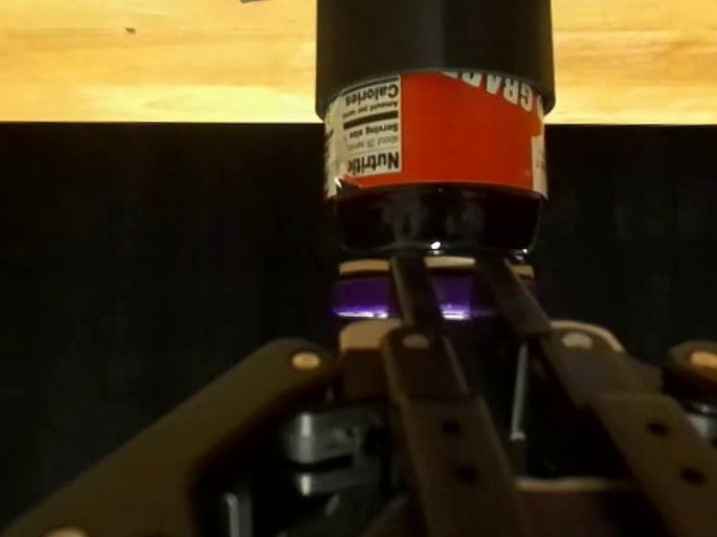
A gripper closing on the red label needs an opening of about 0.033 m.
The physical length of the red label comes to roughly 0.068 m.
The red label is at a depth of 0.226 m.
